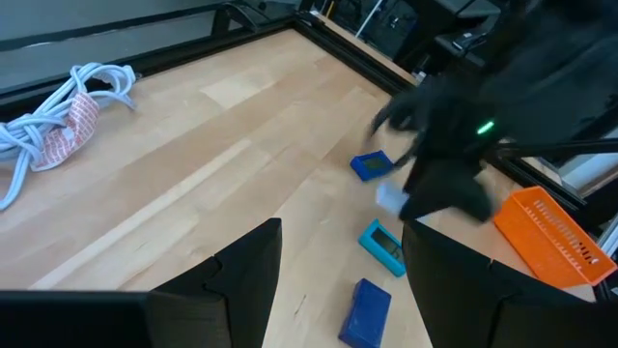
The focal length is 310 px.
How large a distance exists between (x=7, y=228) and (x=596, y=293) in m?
0.759

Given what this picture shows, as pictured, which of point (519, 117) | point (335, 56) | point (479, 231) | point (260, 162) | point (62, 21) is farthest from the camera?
point (62, 21)

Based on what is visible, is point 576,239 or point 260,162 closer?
point 260,162

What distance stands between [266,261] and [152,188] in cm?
26.3

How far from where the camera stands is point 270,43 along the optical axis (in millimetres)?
604

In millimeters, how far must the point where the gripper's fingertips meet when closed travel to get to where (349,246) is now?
257

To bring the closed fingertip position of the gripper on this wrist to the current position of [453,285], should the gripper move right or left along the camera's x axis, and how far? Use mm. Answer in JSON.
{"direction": "right", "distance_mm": 23}

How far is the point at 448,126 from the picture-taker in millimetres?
300

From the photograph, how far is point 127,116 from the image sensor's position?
34.7cm

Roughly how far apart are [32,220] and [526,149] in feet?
2.463

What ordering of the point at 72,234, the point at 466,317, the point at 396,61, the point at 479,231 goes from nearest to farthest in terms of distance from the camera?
the point at 466,317, the point at 72,234, the point at 479,231, the point at 396,61

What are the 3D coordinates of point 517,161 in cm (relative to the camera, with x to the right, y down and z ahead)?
(43.7, -3.3, 66.0)

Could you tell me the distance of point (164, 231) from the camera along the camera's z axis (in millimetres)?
281

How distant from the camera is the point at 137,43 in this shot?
1.844m

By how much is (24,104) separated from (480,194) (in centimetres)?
42.3

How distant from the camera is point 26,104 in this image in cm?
29.1

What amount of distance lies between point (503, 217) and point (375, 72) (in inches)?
15.18

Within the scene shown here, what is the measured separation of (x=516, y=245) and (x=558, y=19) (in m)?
0.354

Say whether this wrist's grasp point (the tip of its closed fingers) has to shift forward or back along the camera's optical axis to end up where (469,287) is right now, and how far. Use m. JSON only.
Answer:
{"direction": "back", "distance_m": 0.043}

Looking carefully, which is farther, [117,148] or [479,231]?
[479,231]

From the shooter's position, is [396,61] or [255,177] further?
[396,61]

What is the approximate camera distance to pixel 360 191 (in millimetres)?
427

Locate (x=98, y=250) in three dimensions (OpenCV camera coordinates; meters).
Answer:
(-0.171, 0.059, 0.248)

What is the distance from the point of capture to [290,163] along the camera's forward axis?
1.331 feet

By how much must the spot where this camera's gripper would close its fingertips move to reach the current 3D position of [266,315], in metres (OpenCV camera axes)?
(-0.023, 0.019, -0.023)

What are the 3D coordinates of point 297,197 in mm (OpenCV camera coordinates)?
(-17, 24, 374)

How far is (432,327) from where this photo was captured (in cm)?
8.4
